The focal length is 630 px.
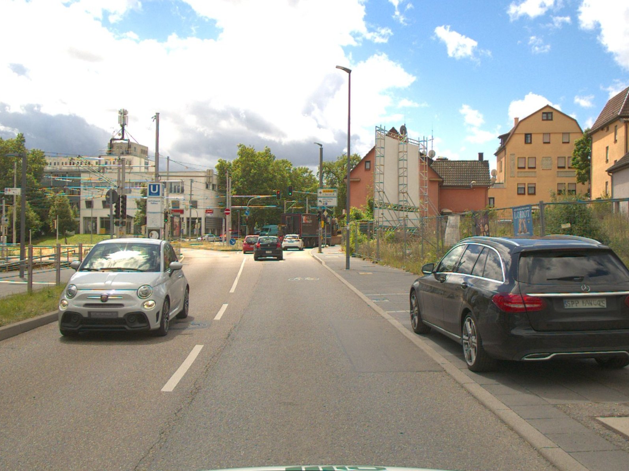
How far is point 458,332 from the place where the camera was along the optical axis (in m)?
8.18

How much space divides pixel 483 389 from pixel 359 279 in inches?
634

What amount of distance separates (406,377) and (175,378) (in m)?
2.54

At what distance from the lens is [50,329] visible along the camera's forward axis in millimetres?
10920

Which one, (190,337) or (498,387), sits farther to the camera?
(190,337)

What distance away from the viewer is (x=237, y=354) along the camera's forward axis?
8.59 meters

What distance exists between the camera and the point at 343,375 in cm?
705

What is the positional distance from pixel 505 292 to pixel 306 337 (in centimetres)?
407

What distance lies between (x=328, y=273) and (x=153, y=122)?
87.5 feet

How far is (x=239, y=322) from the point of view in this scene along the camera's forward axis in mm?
11997

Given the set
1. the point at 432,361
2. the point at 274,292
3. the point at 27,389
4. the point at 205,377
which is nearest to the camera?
the point at 27,389

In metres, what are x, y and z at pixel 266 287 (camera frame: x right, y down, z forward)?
(-1.51, 1.57, 20.01)

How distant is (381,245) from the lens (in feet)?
117

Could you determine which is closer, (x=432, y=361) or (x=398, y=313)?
(x=432, y=361)

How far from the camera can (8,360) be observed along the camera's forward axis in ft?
26.2

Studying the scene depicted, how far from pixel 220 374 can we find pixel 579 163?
72.3 metres

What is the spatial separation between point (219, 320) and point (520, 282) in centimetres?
699

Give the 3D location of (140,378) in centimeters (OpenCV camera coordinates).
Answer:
(-191, 150, 694)

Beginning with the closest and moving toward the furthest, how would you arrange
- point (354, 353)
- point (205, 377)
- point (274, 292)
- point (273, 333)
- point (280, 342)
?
point (205, 377) < point (354, 353) < point (280, 342) < point (273, 333) < point (274, 292)

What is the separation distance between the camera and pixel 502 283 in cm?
661

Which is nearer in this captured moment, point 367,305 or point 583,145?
point 367,305

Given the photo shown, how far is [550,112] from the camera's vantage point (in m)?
80.4

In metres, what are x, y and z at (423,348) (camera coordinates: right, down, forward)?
(1.47, 1.46, 8.62)
